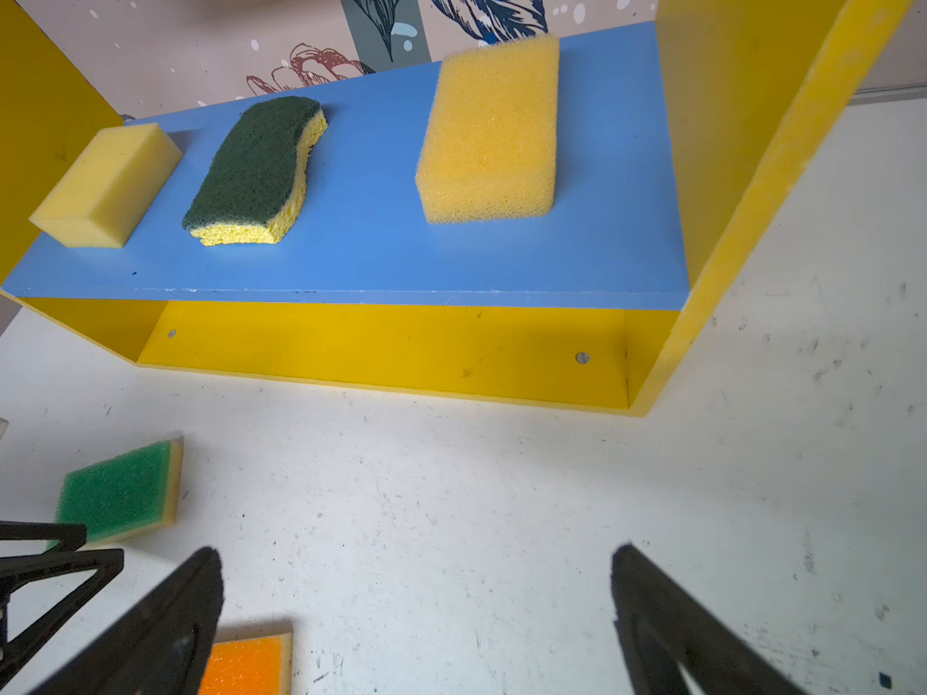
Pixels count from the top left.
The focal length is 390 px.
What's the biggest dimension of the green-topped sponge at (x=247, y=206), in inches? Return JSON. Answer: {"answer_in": 4.5}
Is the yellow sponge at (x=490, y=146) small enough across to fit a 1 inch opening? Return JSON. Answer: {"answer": false}
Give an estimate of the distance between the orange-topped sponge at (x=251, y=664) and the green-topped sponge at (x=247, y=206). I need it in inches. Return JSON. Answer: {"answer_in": 11.0}
